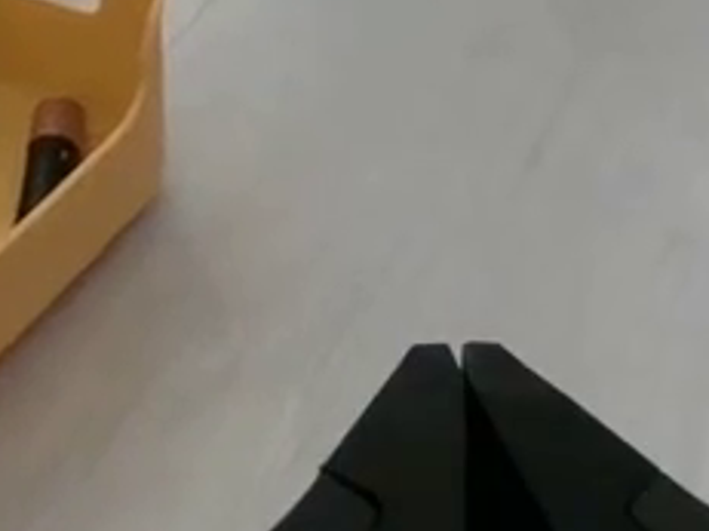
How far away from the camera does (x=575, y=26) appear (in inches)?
11.79

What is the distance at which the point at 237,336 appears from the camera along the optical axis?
8.77 inches

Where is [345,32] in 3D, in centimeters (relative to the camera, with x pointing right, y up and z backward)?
(-0.3, 7.1, -30.1)

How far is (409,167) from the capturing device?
0.26 m

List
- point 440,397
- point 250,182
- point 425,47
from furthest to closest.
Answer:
point 425,47, point 250,182, point 440,397

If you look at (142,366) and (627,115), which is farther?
(627,115)

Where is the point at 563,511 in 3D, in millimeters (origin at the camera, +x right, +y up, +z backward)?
(14, -17, -68)

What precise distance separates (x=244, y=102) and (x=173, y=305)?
0.247 ft

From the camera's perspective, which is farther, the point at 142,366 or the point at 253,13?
the point at 253,13

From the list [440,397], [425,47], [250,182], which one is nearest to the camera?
[440,397]

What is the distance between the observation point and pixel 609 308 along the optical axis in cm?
22.4

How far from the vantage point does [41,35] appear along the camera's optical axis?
0.26 meters

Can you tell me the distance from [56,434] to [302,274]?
0.07 m

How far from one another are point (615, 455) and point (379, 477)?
1.9 cm

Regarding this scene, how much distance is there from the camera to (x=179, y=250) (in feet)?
0.79

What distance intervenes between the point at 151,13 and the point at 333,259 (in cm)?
7.0

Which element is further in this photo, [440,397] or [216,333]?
[216,333]

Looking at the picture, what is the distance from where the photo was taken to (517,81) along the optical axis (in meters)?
0.28

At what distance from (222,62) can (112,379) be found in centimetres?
11.5

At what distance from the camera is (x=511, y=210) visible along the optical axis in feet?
0.81

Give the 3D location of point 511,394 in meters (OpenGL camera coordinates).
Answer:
(0.014, -0.011, -0.090)

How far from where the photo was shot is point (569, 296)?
0.745 ft

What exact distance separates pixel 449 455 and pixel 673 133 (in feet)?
0.68
